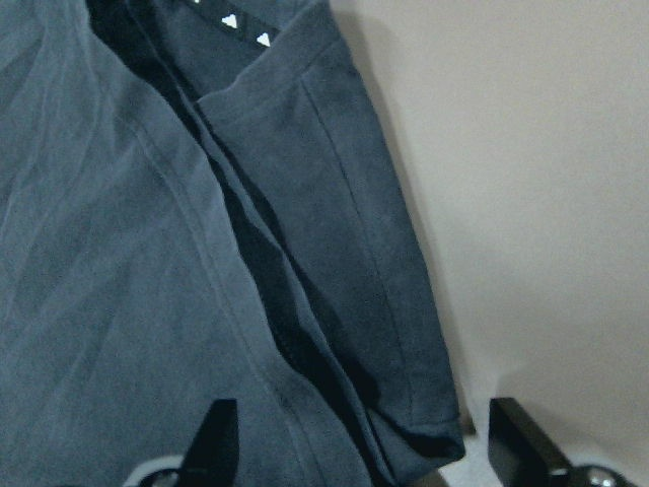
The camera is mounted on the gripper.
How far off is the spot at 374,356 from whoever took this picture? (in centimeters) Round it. The camera is 16 centimeters from the spot at 374,356.
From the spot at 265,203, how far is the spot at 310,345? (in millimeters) They're about 57 millimeters apart.
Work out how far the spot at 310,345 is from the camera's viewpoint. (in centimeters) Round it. 16 centimeters or so.
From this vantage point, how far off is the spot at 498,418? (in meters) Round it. It's 0.13 meters away.
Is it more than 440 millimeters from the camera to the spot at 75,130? nope
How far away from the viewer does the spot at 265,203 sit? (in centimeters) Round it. Around 18 centimeters.
